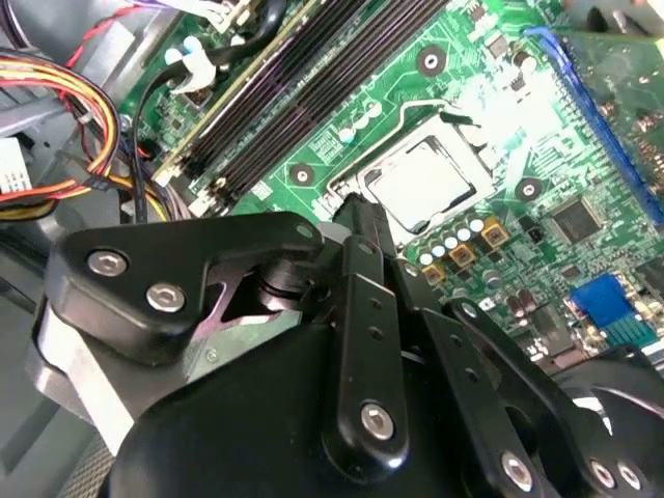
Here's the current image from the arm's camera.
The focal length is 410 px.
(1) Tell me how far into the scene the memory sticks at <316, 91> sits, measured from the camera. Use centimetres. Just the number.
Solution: 17.3
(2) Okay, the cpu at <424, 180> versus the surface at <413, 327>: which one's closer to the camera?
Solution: surface at <413, 327>
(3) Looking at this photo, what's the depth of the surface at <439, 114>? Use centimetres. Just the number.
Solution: 17.5
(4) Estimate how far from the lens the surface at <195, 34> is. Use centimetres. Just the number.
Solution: 16.8
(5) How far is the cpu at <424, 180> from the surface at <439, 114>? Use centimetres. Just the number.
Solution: 2.9
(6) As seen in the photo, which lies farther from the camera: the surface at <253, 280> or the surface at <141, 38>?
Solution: surface at <141, 38>
